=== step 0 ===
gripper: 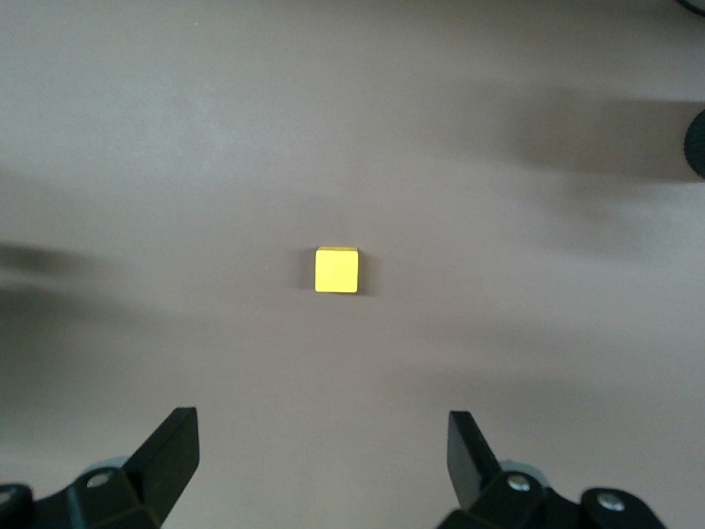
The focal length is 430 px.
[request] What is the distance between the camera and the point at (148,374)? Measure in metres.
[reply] 0.573 m.
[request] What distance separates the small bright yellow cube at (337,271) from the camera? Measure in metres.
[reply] 0.496 m.
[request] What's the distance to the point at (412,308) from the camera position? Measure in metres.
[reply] 0.549 m.
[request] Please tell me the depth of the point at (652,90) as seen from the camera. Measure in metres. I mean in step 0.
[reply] 0.503 m.
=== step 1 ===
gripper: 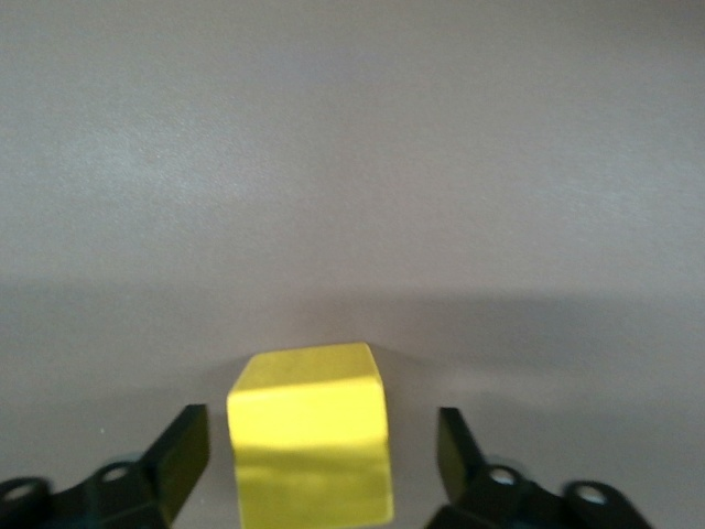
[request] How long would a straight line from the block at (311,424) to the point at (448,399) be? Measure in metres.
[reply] 0.073 m.
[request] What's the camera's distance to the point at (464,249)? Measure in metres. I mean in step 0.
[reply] 0.536 m.
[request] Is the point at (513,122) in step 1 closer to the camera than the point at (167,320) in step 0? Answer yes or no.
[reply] Yes.
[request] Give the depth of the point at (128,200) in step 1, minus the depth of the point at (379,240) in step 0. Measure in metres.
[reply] -0.365 m.
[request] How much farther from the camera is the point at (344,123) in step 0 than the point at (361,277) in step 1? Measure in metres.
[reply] 0.342 m.
